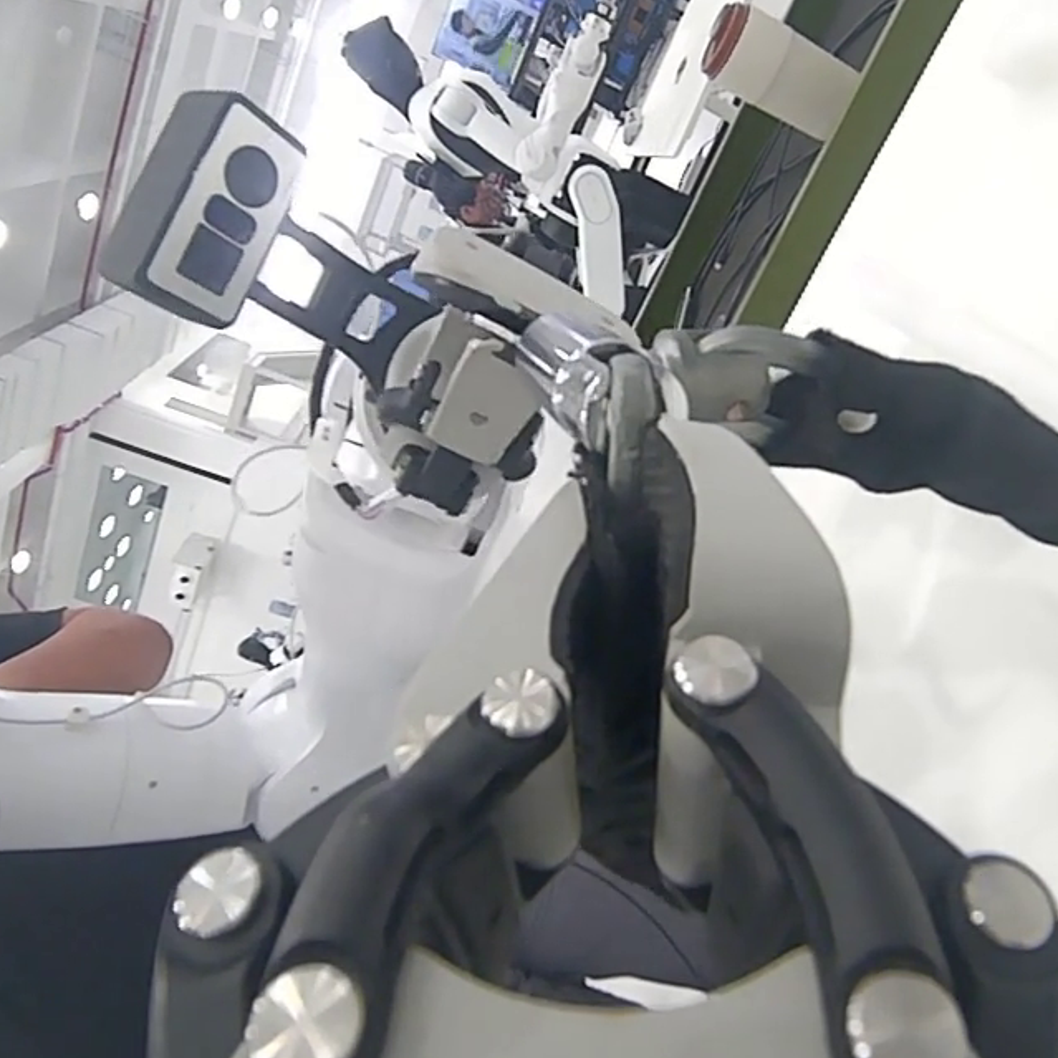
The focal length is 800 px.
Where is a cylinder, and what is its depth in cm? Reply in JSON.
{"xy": [757, 58], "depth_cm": 75.5}
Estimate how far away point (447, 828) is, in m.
0.08
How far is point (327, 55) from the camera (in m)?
6.55
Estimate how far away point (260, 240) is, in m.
0.24
